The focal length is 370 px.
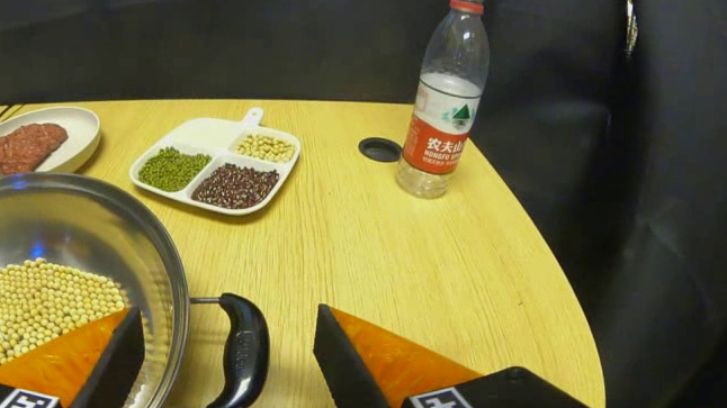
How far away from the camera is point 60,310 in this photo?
178 millimetres

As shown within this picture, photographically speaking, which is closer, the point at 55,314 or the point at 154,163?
the point at 55,314

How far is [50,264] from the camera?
0.202 metres

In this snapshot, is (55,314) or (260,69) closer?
(55,314)

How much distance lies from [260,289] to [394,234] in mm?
133

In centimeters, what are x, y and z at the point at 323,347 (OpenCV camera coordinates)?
(-1.2, 6.7, 14.0)

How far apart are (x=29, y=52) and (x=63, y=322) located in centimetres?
56.0

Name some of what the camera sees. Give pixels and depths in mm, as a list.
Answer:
- pot [14, 290]: 172 mm
- worktop [407, 257]: 312 mm

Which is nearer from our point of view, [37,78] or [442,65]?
[442,65]

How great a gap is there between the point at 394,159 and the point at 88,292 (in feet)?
1.171

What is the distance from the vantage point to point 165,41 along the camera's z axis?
17.08 inches

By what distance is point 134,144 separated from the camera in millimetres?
377

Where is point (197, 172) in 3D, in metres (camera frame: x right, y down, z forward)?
(-0.166, -0.035, 0.335)

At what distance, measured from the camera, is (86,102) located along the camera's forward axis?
0.445 metres

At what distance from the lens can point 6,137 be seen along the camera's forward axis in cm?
29.1

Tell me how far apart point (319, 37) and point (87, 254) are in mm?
456

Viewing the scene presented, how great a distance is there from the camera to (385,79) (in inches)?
21.84

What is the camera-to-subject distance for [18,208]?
191 millimetres
